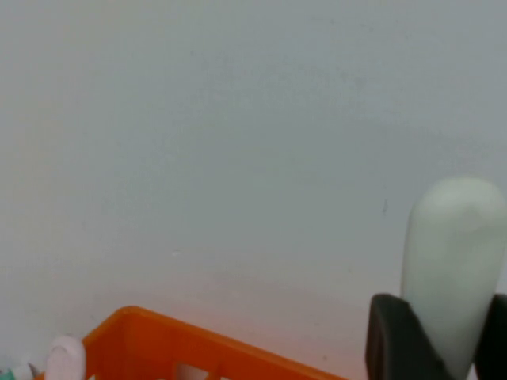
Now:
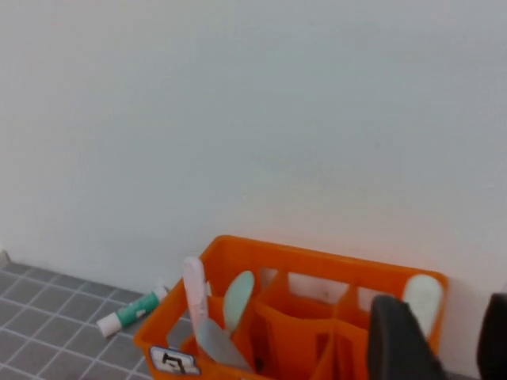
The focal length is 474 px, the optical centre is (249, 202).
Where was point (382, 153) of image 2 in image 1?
[402, 221]
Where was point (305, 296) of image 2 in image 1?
out of view
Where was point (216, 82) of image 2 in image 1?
[168, 72]
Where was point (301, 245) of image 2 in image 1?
[247, 339]
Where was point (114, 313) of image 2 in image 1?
out of view
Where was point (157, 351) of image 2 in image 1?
out of view
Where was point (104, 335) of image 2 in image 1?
out of view
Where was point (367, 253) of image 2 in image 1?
[346, 368]
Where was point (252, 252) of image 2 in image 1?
[171, 340]
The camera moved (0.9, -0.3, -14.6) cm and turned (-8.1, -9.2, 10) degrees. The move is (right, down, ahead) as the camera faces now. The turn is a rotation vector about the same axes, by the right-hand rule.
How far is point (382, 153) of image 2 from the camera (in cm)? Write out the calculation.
Match in image 1: (402, 221)
Lens distortion: small
Corrected for the turn = (402, 221) rotated by (8.1, 9.2, -10) degrees = (488, 117)
Parallax in x = 488 − 382 = 106 px
Pixels from centre = 488 − 249 = 239 px
Depth = (focal length × move right − pixels from centre × move ahead) / parallax = (474 × 0.9 − 239 × (-14.6)) / 106 = (426.6 − (-3489.4)) / 106 = 3916 / 106 = 36.9 cm
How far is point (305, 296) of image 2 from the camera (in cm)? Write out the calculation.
Match in image 1: out of view, so can't triangulate
Depth ≈ 48.0 cm
